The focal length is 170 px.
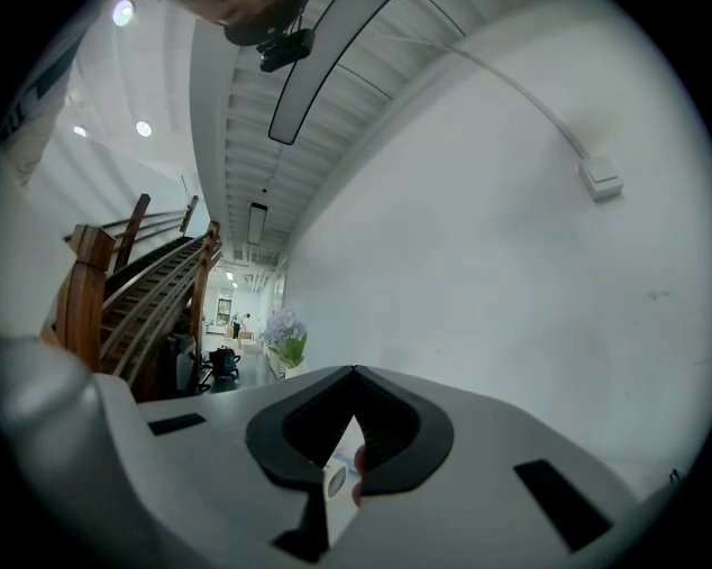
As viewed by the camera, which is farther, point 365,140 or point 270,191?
point 270,191

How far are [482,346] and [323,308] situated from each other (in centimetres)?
100.1

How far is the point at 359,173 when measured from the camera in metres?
1.031

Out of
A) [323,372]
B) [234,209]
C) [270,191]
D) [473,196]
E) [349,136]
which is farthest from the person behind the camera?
[234,209]

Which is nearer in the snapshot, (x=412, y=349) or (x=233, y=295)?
(x=412, y=349)

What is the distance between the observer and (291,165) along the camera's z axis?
1.462 meters

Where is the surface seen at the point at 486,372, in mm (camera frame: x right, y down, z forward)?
(327, 219, 333)

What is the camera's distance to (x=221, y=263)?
3638mm

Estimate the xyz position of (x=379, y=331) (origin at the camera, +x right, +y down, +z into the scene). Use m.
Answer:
(0.096, 0.198, 0.690)

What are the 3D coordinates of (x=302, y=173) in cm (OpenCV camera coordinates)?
(-57.1, -119.5, 157.6)

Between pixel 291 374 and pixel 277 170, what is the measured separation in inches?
76.91

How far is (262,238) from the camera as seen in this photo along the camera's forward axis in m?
2.970

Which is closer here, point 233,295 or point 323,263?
point 323,263

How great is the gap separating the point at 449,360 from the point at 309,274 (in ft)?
4.526

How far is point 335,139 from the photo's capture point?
119.4cm

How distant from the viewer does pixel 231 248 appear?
130.45 inches

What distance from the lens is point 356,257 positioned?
0.923m

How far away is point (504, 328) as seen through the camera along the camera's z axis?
320 millimetres

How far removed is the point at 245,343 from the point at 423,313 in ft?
14.199

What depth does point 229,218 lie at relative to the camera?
2.311 meters

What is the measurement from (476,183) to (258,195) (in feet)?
7.765

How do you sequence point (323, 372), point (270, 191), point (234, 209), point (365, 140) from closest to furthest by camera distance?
point (323, 372) < point (365, 140) < point (270, 191) < point (234, 209)

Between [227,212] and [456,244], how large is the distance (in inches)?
117.86
